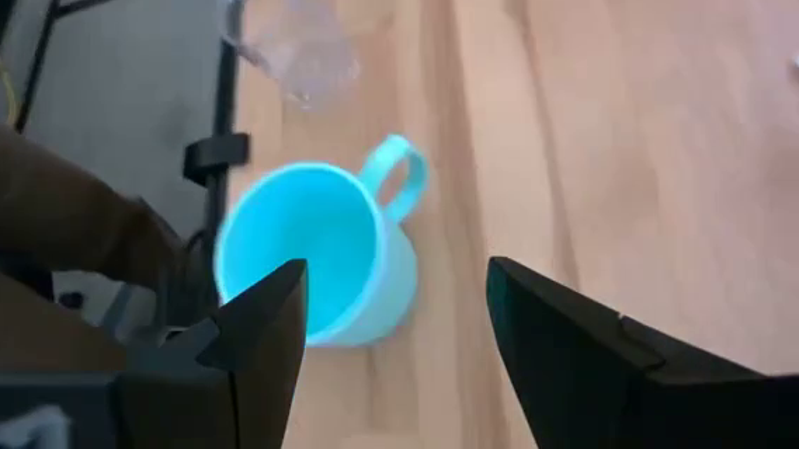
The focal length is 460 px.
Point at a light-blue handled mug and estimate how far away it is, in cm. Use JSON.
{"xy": [309, 215], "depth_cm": 24.8}
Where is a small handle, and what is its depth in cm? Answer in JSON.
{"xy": [396, 149], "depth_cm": 21.4}
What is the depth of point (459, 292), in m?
0.26
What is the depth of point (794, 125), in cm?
22.7
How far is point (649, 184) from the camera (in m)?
0.24
